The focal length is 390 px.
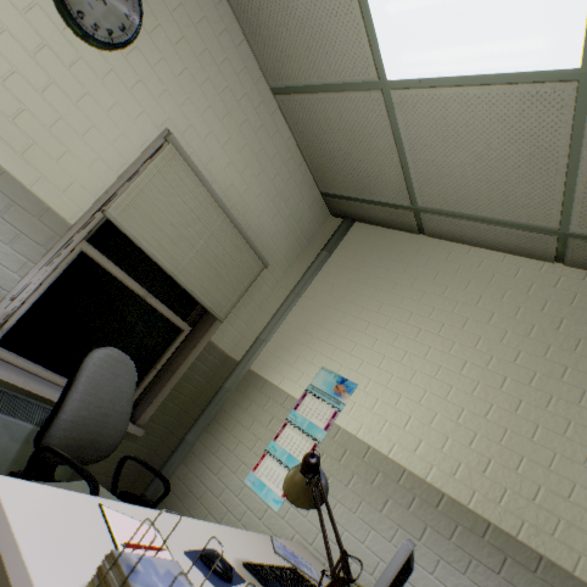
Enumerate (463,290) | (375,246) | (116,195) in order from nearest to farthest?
1. (116,195)
2. (463,290)
3. (375,246)

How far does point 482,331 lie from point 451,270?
1.88 feet

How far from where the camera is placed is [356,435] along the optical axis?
2541mm

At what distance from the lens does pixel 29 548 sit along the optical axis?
79 centimetres

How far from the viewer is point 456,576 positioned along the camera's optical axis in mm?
1900

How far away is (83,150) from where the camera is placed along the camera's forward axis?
223cm

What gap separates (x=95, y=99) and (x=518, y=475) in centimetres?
308

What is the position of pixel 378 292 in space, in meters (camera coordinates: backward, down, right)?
(-3.14, 0.00, 0.68)

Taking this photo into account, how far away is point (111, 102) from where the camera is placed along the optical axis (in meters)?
2.27

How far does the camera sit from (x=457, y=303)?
279 centimetres

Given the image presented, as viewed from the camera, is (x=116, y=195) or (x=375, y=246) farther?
(x=375, y=246)

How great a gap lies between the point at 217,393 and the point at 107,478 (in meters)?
1.03

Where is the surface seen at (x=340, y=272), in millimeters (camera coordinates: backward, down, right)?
(-3445, -176, 413)

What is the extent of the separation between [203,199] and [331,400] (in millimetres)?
1691

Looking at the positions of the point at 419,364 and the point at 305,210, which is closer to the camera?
the point at 419,364

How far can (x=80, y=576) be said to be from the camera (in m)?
0.81

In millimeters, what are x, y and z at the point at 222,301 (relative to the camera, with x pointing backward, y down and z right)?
(-3170, 74, -579)

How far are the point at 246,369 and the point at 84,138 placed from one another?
1961 mm

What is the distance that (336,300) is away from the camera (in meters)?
3.28

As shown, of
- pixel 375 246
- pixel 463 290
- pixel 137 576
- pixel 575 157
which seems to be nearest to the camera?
pixel 137 576

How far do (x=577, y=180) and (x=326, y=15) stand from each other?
1.62 m

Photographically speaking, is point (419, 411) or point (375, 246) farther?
point (375, 246)

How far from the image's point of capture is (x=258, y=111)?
118 inches
